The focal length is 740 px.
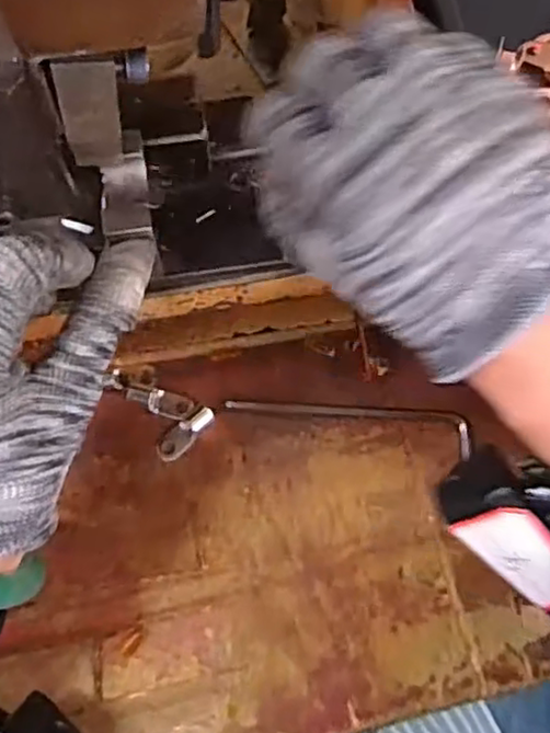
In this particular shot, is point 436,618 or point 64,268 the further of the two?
point 436,618

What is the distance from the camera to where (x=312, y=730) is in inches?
13.00

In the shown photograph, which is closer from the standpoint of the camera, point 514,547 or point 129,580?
point 514,547

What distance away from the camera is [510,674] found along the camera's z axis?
33.8cm

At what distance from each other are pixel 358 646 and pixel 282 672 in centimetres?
3.6

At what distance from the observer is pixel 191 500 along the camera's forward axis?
0.356m

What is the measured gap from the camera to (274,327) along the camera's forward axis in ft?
1.192

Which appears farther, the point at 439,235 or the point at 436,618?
the point at 436,618

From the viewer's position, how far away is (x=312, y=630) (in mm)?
341

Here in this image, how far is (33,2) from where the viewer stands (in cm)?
14.5

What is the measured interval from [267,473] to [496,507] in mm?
124

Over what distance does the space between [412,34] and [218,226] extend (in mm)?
109

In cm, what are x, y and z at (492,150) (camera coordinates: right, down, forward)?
(6.2, -6.2, 20.7)

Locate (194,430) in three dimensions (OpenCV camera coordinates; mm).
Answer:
(-38, 28, 354)

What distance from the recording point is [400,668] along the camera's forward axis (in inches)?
13.30

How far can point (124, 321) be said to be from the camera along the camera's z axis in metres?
0.246

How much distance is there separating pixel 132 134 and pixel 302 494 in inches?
7.38

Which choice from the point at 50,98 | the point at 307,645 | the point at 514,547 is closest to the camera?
the point at 50,98

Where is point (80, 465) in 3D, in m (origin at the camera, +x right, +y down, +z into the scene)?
(-0.093, 0.045, 0.357)

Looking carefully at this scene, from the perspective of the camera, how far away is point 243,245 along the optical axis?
288 mm

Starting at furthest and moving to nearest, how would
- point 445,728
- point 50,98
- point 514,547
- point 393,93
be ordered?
1. point 445,728
2. point 514,547
3. point 393,93
4. point 50,98

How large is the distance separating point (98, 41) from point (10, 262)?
7.5 cm
